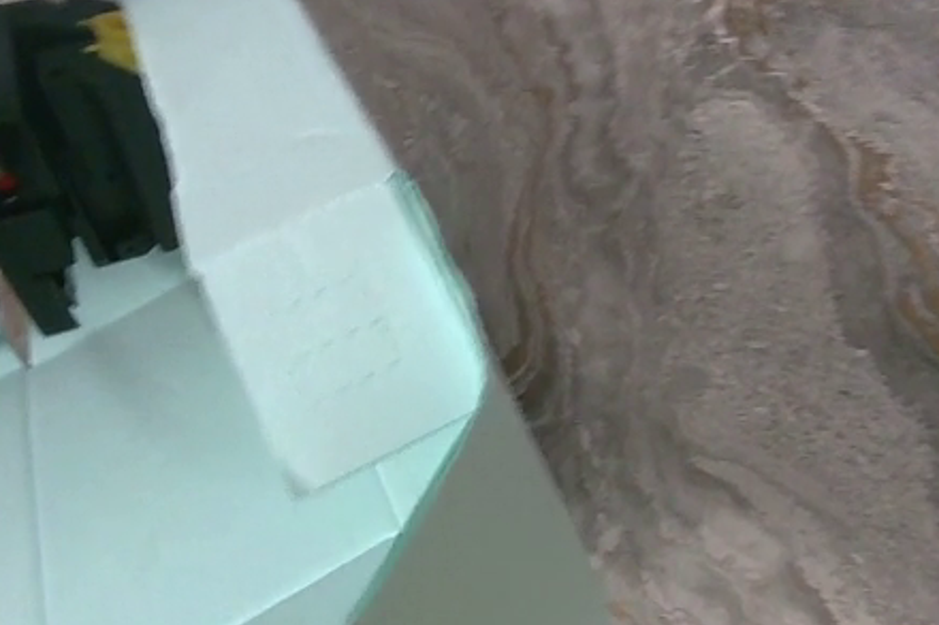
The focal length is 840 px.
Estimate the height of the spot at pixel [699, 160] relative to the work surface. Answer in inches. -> 0.0 inches.
